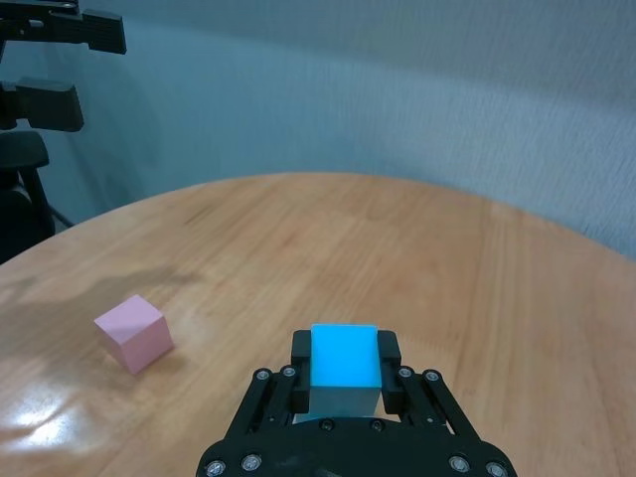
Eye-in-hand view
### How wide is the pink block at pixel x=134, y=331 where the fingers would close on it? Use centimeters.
3.8 cm

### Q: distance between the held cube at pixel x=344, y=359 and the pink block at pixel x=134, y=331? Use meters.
0.143 m

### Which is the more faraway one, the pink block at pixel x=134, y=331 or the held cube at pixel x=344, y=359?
the pink block

